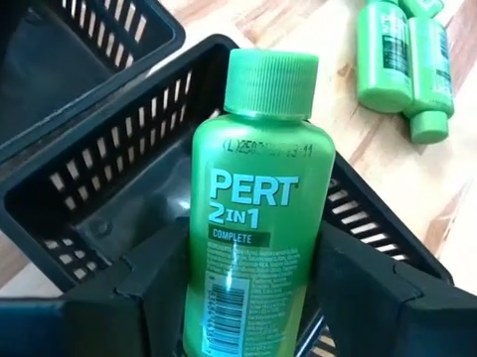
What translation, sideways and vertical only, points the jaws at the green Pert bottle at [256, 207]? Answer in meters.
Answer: right 0.000 meters; up 0.021 meters
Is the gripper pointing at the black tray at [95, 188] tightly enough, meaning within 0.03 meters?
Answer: no
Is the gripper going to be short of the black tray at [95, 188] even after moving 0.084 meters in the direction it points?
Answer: no
